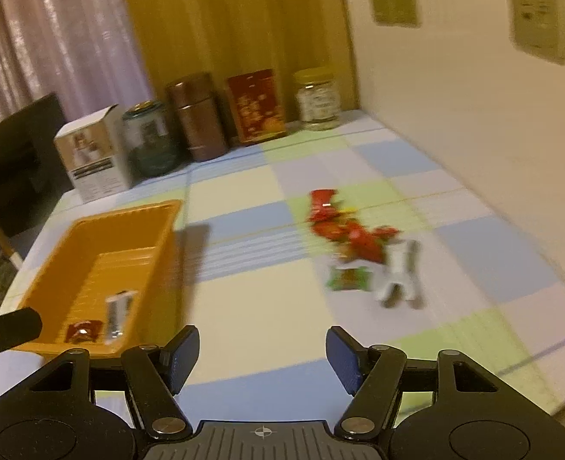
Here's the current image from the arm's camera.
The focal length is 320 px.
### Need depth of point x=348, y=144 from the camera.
~0.648 m

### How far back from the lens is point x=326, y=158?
~0.616 m

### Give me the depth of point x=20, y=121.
~0.658 m

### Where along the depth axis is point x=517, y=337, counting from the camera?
~0.253 m

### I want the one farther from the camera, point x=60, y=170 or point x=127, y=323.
point x=60, y=170

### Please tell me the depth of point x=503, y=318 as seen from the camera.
~0.275 m

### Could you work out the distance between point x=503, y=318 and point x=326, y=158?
~0.436 m

